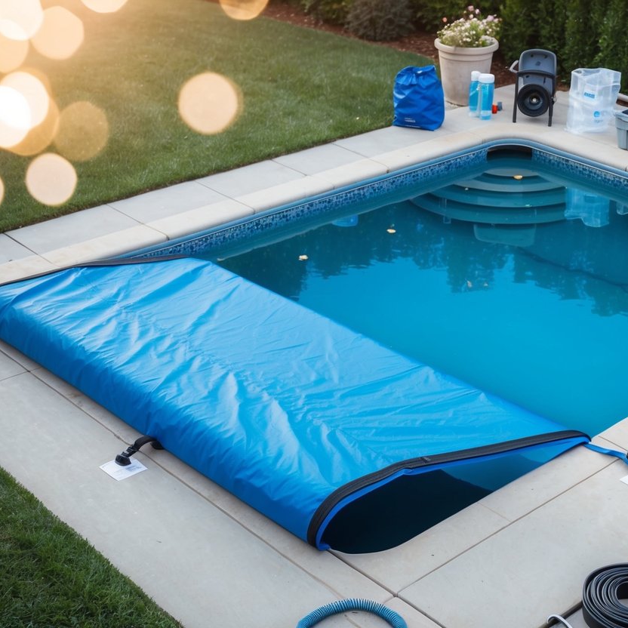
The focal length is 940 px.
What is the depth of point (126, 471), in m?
4.74
